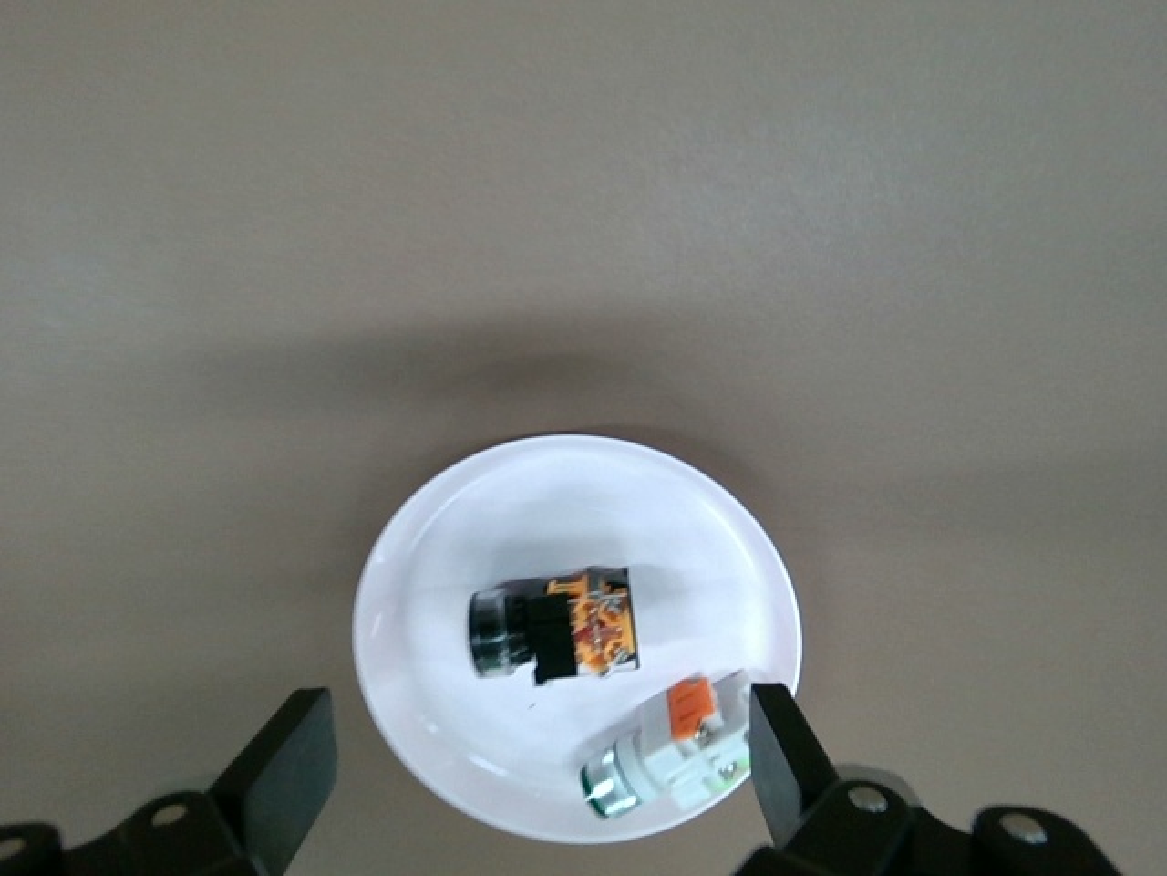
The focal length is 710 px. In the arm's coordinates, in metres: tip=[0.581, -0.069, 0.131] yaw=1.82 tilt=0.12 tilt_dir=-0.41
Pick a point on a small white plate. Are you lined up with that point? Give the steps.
Small white plate: at (557, 502)
Where the gripper would land: (580, 519)
Offset right in the image ≈ -0.009 m
Offset up in the image ≈ 0.008 m
Image right, in the arm's axes = (cos(yaw), sin(yaw)) = (cos(1.82), sin(1.82)) = (-0.247, 0.969)
Image up, in the arm's axes = (-sin(yaw), cos(yaw)) = (-0.969, -0.247)
Move = offset right × image right + offset up × image up = -0.009 × (-0.247, 0.969) + 0.008 × (-0.969, -0.247) = (-0.006, -0.011) m
New position = tip + move = (0.581, -0.069) + (-0.006, -0.011) = (0.575, -0.080) m
Length of the move = √((-0.006)² + (-0.011)²) = 0.013 m
Lined up (within 0.02 m)? 0.013 < 0.02, so yes
